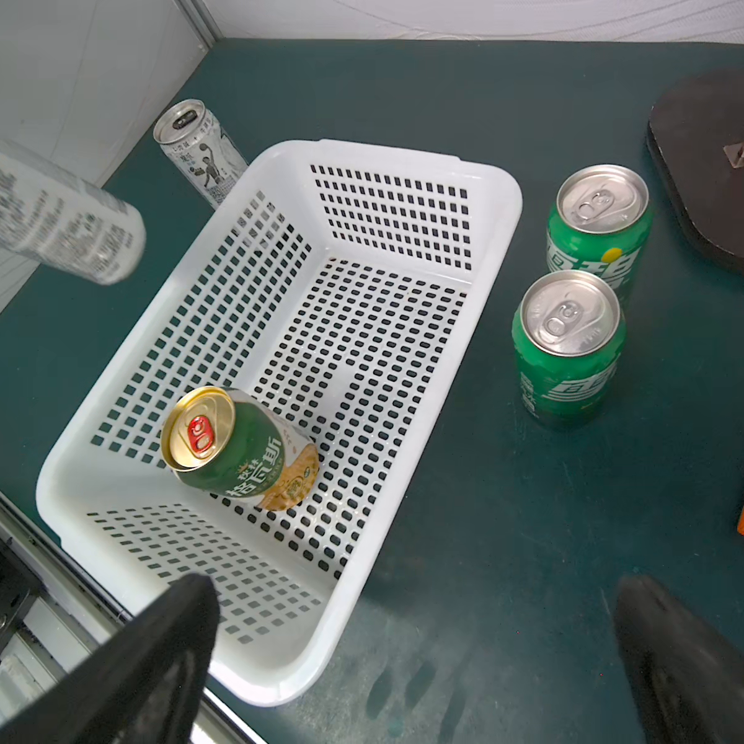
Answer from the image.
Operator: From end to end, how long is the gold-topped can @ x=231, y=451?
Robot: 122 mm
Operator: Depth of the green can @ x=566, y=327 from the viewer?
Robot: 249 mm
